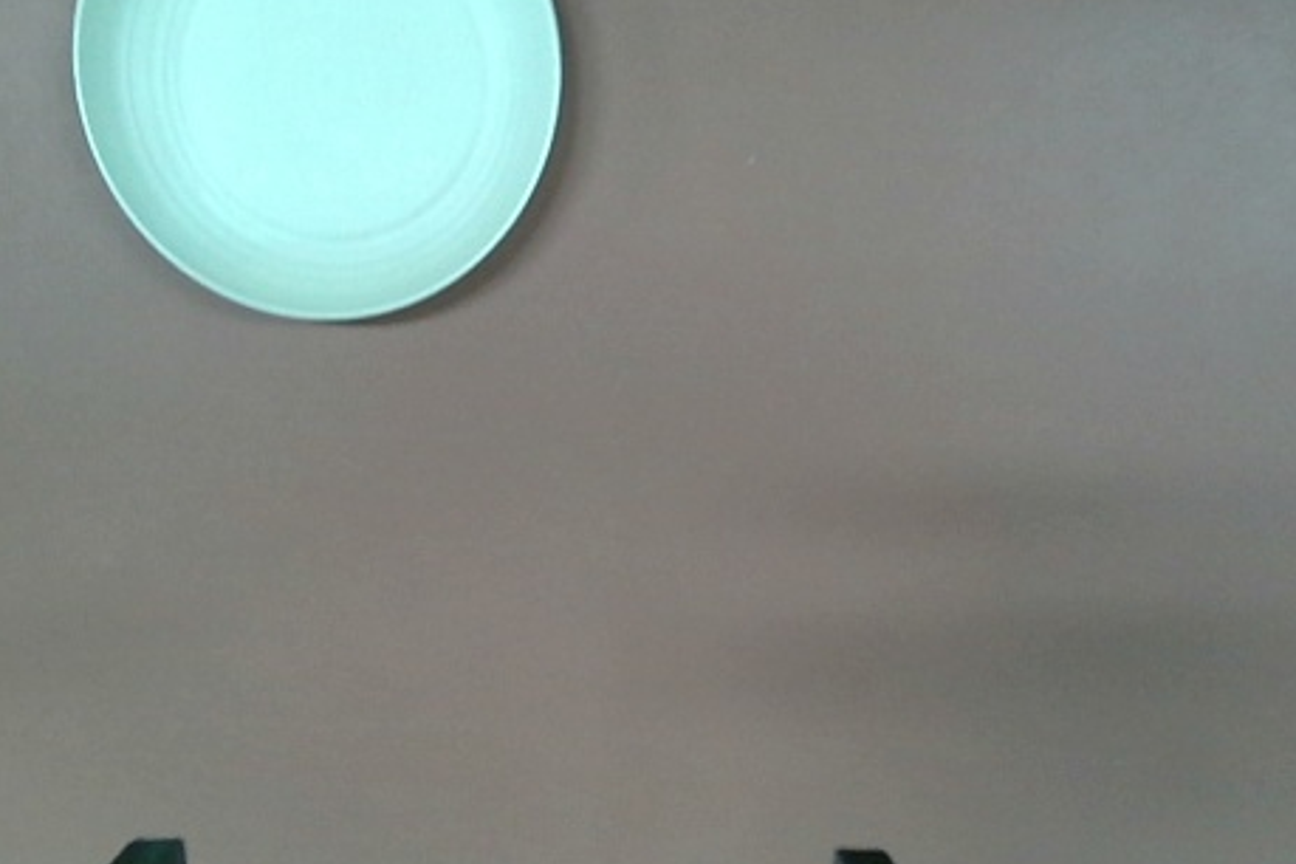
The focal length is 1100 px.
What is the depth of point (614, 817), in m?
0.603
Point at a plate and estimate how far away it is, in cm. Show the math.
Position in the image: (317, 29)
Opposite edges: (74, 60), (560, 60)
Size in pixels = 560 - 74 = 486 px
True size ~ 22.6 cm
Distance = focal length * true size / size in pixels = 1100 * 22.6 / 486 = 51.2 cm
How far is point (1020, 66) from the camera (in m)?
0.521
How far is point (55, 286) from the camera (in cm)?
55.1
